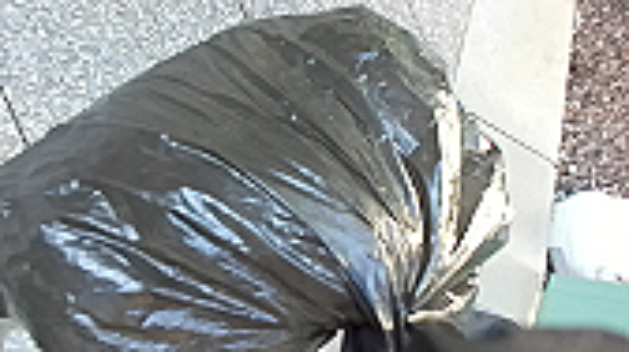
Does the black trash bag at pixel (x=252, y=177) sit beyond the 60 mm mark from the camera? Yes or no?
yes

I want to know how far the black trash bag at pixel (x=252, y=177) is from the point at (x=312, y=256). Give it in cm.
3.7 cm or so.

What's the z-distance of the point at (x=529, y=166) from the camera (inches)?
That's 51.0 in.

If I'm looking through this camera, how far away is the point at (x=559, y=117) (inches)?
I'd say 56.2 in.

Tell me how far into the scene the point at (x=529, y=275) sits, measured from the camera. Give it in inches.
Looks like 47.2 in.

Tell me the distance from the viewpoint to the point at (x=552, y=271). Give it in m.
Around 1.311 m.

